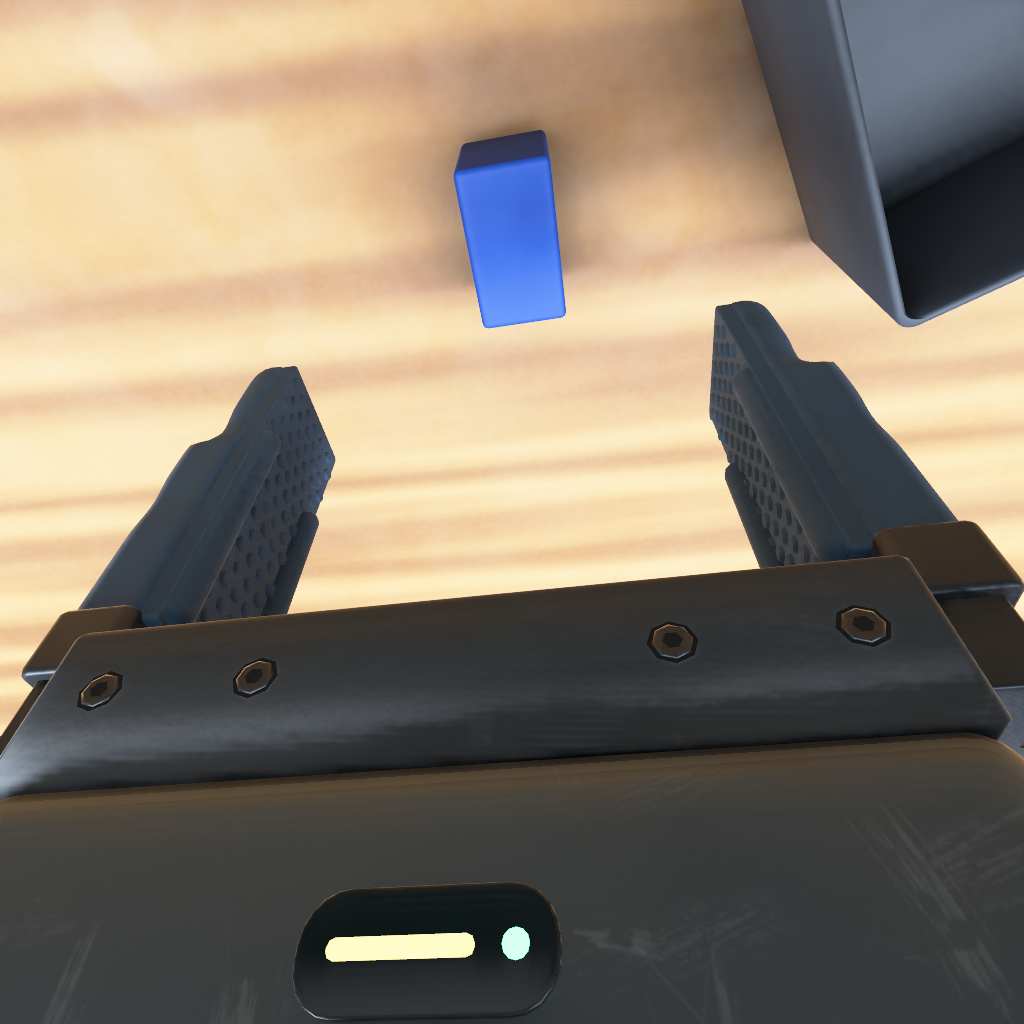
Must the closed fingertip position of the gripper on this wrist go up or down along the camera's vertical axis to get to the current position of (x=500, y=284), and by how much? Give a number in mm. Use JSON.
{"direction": "up", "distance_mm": 48}

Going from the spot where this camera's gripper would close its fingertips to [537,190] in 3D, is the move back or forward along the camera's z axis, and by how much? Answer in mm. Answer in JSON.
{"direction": "forward", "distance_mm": 44}

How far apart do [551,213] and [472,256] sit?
29 mm

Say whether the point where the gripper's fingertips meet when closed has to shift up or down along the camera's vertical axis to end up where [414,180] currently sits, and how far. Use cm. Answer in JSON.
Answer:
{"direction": "up", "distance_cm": 9.1}

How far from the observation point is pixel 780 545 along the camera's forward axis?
0.355 feet

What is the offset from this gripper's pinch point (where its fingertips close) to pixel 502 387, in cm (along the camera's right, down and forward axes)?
(-0.3, -2.7, 13.5)

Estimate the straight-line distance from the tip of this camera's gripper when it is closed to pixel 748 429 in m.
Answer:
0.057

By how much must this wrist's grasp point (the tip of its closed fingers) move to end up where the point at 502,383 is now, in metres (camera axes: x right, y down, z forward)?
(-0.003, -0.029, 0.134)

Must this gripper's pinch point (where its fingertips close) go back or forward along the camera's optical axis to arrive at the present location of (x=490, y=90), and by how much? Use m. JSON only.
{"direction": "forward", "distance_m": 0.061}

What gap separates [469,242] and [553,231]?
0.090 ft

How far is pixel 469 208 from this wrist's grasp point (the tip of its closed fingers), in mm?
82

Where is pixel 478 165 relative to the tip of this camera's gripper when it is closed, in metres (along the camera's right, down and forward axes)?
(-0.009, -0.077, 0.042)

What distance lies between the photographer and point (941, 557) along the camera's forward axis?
0.074 metres

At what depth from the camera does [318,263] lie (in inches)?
9.82

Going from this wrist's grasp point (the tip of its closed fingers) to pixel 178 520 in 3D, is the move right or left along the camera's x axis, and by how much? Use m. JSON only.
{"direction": "left", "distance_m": 0.055}

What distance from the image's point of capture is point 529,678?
0.200 feet

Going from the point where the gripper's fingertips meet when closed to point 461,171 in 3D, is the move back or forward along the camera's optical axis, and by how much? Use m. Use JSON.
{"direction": "forward", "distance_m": 0.041}

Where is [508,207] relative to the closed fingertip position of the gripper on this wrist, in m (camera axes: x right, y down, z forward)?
(0.000, -0.066, 0.047)

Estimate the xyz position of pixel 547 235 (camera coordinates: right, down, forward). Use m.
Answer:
(0.011, -0.089, 0.204)

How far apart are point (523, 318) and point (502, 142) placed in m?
0.057
